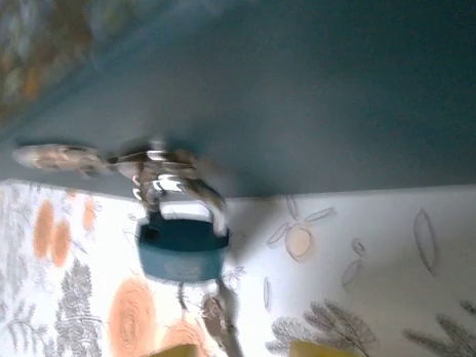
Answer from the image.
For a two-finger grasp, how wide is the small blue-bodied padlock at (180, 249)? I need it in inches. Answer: Around 0.9 inches.
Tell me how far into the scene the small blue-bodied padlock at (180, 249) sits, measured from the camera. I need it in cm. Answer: Around 10.4 centimeters.
